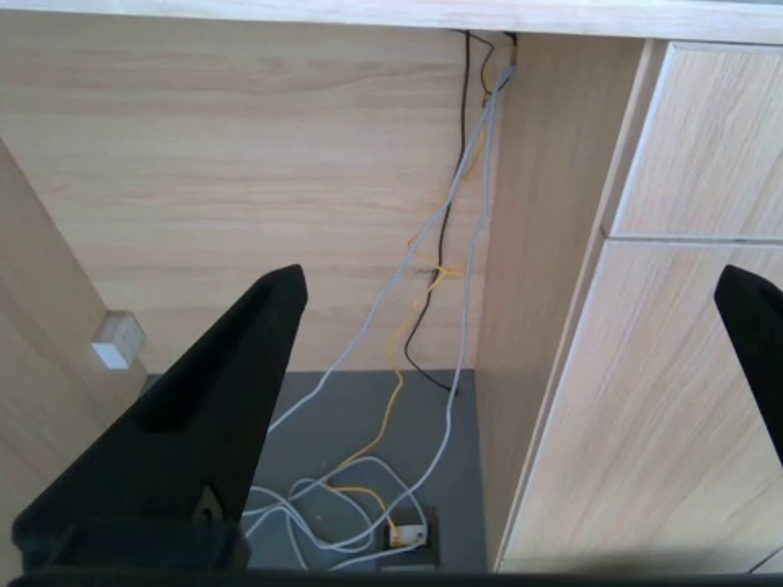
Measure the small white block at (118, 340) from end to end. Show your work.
Actual size ≈ 10.8 cm
Opposite edges: (106, 364), (132, 315)
Apparent size = sqrt((132 - 106)^2 + (364 - 315)^2) = 55 px
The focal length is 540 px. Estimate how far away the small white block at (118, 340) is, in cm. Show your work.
Distance = focal length * actual size / apparent size = 540 * 10.8 / 55 = 106.0 cm
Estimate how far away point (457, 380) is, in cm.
124.4
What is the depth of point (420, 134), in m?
0.853
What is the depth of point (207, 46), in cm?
74.0
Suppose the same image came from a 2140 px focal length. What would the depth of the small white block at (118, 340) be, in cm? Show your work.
Distance = focal length * actual size / apparent size = 2140 * 10.8 / 55 = 420.2 cm
